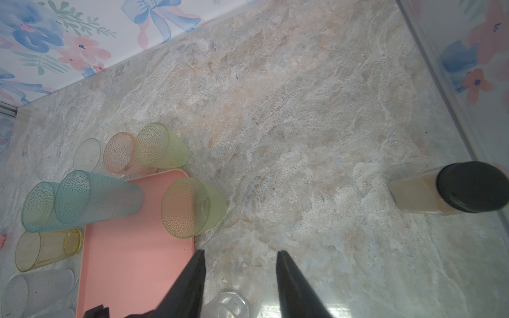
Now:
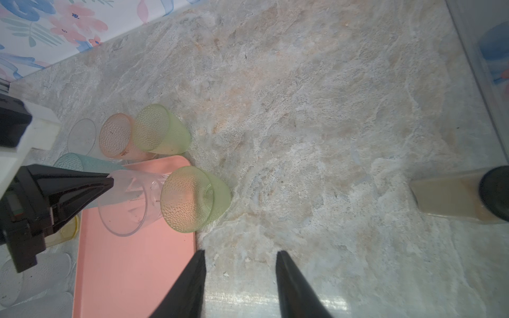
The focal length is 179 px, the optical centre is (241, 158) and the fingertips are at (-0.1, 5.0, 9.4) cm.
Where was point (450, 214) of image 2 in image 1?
[421, 209]
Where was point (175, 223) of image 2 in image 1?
[175, 230]
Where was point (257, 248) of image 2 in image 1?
[253, 253]
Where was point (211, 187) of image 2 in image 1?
[207, 197]
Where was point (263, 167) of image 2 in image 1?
[256, 176]
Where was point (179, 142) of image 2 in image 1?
[177, 156]
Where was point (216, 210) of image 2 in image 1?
[212, 217]
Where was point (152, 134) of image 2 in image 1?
[153, 150]
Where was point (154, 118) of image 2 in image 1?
[154, 135]
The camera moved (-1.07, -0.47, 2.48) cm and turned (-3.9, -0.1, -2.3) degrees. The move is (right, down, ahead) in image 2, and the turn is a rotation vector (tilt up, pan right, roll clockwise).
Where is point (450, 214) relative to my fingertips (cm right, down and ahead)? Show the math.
Same point in image 1: (421, 209)
Lens distortion: small
Without the rotation = (421, 209) rotated by (3.9, 0.1, 2.3) degrees = (416, 203)
Shift in x = 416 - 450 = -34 px
Pixels from centre = 416 - 241 = 175 px
Depth = (focal length · move right - pixels from centre · move ahead) / shift = (179 · (-1.07) - 175 · 2.48) / (-34) = (-191.53 - 434) / (-34) = -625.53 / (-34) = 18.4 cm
Right of the camera ≈ 21.6 cm
Down from the camera ≈ 5.4 cm
From the fingertips = (right, down, depth) - fingertips = (21.6, 5.4, 18.4) - (-0.1, 5.0, 9.4) = (21.7, 0.4, 9.0) cm
If I closed now, would that point be between the fingertips? no
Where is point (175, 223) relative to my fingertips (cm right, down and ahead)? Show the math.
Same point in image 1: (175, 230)
Lens distortion: small
Without the rotation = (175, 230) rotated by (3.9, 0.1, 2.3) degrees = (174, 214)
Shift in y = 214 - 223 = -9 px, too small to triangulate
Depth ≈ 22.0 cm
Right of the camera ≈ -8.0 cm
Down from the camera ≈ 7.4 cm
From the fingertips = (right, down, depth) - fingertips = (-8.0, 7.4, 22.0) - (-0.1, 5.0, 9.4) = (-7.9, 2.4, 12.6) cm
If I closed now, would that point be between the fingertips? no
